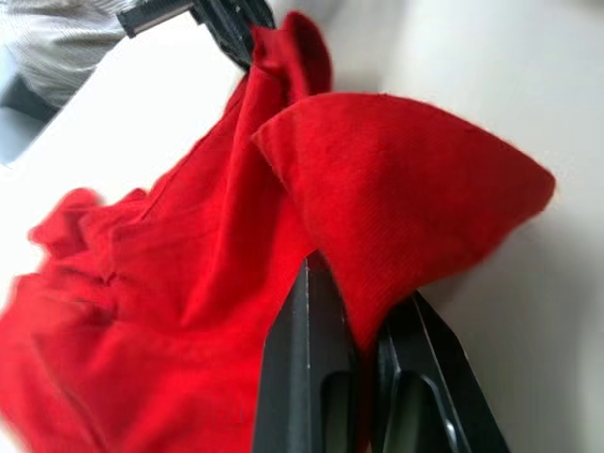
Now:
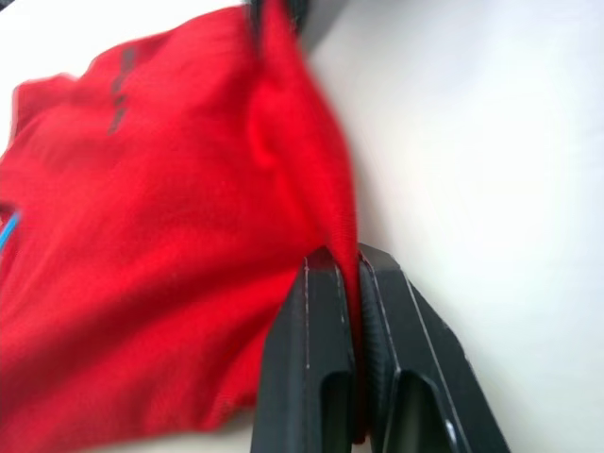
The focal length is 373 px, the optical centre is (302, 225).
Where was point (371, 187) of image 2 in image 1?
hidden
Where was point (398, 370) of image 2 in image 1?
on the gripper
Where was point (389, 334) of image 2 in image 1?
on the gripper
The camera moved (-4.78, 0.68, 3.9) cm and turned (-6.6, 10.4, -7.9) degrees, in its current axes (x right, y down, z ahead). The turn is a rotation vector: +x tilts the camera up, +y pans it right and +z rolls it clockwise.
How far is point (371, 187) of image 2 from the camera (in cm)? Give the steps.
Same point in image 1: hidden, so can't triangulate
Depth ≈ 11.4 cm
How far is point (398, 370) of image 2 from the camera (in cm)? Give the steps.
Same point in image 1: it moves with the camera, so can't triangulate
Depth ≈ 5.8 cm
